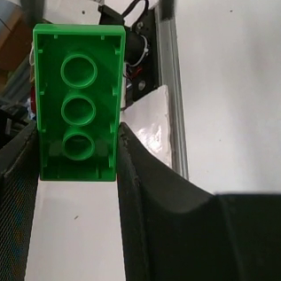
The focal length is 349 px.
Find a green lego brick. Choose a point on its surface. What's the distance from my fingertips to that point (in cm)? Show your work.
Where the fingertips would meet: at (80, 128), depth ≈ 14.9 cm
Green lego brick: at (78, 102), depth ≈ 13.2 cm
Ahead = object depth − fingertip depth = 13.2 − 14.9 = -1.7 cm
Right of the fingertips ≈ 0.0 cm
Down from the fingertips ≈ -1.2 cm
Distance = √(ahead² + right² + down²) = √((-1.7)² + 0.0² + (-1.2)²) = 2.1 cm
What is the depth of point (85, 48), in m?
0.124
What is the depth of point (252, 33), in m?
0.489
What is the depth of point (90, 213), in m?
0.708
